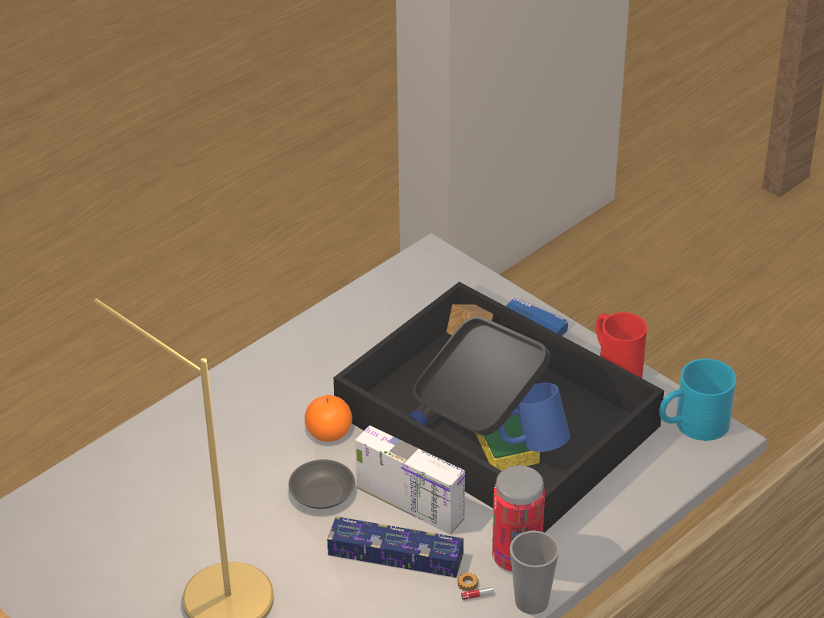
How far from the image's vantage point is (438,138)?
4.19 m

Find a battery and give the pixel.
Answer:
(477, 593)

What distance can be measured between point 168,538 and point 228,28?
2950 mm

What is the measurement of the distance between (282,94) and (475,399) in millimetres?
2517

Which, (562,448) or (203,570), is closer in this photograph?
(203,570)

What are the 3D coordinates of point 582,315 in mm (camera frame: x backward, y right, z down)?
(-4460, 403, 14)

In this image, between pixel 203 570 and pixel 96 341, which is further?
pixel 96 341

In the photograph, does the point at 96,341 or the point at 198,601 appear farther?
the point at 96,341

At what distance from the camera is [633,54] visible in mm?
5320

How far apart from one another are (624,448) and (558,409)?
138 millimetres

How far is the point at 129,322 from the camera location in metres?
2.37

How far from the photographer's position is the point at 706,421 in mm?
2844

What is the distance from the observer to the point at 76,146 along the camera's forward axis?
16.413 feet

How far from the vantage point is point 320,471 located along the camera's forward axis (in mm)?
2813

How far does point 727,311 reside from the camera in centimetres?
446.7

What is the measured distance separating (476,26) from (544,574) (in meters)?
1.78

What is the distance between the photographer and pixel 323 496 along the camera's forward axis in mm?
2781

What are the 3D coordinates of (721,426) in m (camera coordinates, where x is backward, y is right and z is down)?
(-2.860, 0.467, 0.178)
